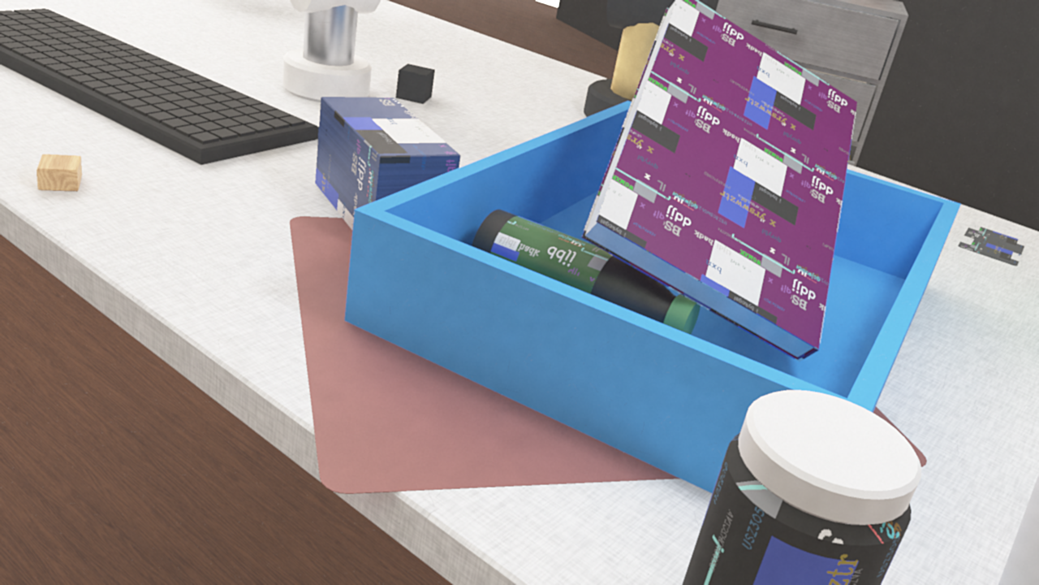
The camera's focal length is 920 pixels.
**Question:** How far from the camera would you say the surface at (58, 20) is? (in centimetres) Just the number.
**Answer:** 99.3

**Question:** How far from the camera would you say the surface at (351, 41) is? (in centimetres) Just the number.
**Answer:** 95.1

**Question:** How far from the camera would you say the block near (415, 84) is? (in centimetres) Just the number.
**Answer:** 99.4

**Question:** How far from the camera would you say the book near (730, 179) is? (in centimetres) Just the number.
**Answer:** 61.5

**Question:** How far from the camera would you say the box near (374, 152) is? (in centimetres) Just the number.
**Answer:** 63.5

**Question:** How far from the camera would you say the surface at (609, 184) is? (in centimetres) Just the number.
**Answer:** 57.7

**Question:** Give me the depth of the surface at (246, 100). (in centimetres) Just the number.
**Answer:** 86.3

